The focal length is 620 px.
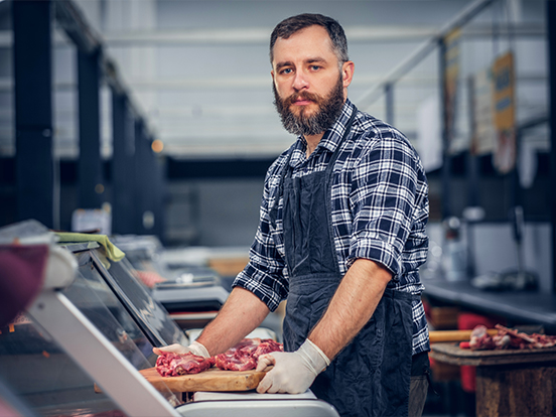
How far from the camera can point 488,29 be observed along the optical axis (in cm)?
555

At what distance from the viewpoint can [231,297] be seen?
197 centimetres

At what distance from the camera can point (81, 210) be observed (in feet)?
16.1

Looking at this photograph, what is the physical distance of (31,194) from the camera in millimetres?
3569

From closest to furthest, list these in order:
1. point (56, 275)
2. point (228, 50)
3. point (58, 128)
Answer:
point (56, 275)
point (228, 50)
point (58, 128)

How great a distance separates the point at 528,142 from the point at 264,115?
701cm

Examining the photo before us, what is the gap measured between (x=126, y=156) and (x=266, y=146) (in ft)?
21.5

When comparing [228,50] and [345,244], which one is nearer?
[345,244]

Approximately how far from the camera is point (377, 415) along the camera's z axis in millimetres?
1570

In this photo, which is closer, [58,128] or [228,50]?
[228,50]

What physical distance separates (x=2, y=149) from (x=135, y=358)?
44.1 ft

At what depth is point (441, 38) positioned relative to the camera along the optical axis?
5723 mm

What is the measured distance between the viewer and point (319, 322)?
153cm

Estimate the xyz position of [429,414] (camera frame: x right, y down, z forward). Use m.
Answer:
(1.17, 1.59, 4.82)

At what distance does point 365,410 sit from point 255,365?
30cm

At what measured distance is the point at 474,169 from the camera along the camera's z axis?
6290 mm

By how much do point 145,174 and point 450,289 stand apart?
7106 millimetres

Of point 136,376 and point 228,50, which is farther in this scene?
point 228,50

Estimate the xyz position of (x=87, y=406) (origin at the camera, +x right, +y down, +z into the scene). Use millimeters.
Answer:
(-462, 479, 1496)

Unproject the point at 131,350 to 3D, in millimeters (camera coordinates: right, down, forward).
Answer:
(-404, 390, 1704)

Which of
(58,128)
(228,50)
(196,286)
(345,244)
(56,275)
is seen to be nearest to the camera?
(56,275)

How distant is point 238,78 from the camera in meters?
7.41

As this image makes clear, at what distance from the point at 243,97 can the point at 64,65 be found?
3.90 m
